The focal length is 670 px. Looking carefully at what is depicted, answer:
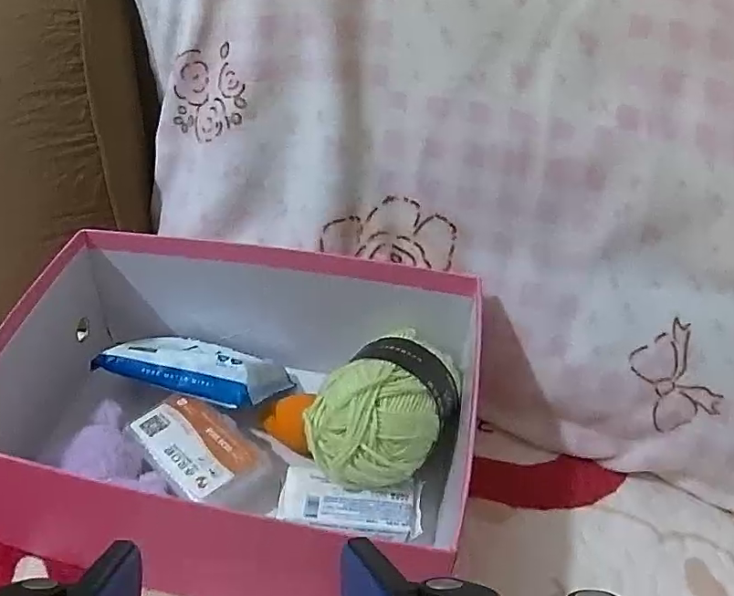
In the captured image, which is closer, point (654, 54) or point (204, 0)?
point (654, 54)

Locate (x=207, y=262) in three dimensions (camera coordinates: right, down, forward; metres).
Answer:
(-0.108, -0.025, 0.459)

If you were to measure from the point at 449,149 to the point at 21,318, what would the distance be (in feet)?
0.97

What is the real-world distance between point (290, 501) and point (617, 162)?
0.29 meters

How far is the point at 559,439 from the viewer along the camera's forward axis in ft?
1.49

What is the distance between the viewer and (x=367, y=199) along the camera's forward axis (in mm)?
454

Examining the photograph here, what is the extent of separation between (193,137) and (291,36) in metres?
0.11

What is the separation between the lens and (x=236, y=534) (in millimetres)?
295

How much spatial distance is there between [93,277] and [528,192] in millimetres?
316

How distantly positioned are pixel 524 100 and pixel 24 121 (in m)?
0.35

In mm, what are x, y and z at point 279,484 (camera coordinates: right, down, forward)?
(-54, 117, 416)

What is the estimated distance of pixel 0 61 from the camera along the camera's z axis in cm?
44.1

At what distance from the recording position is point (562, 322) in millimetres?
437

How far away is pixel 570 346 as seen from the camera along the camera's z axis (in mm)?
434

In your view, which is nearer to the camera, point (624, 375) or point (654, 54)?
point (654, 54)

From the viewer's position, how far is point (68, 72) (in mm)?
455

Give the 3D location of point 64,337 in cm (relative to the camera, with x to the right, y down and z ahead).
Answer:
(-21.4, 2.4, 44.9)

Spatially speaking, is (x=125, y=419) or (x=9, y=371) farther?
(x=125, y=419)

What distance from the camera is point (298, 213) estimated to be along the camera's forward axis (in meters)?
0.46

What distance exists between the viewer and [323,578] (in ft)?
1.01
